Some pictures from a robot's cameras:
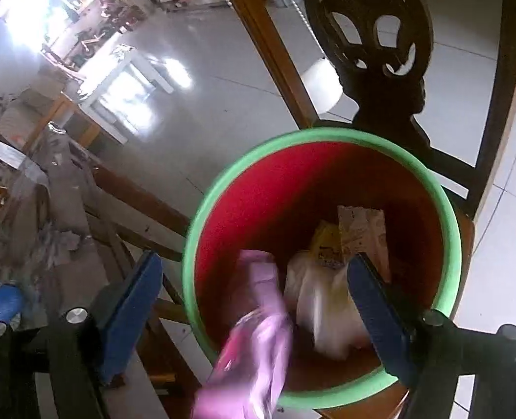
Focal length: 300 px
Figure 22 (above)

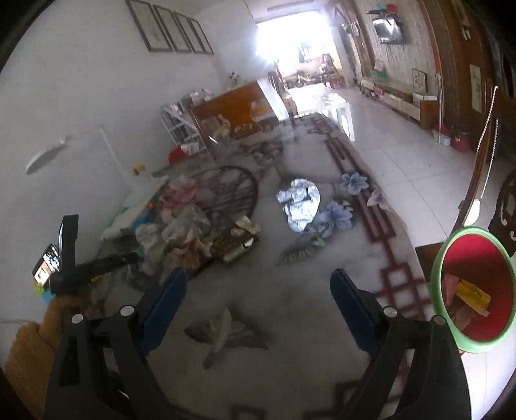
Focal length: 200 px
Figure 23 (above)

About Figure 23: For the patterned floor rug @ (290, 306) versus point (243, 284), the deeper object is point (243, 284).
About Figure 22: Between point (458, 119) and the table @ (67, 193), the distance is 45.3 in.
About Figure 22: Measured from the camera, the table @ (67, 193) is 14.9 in away.
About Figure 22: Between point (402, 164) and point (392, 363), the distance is 7.8 in.
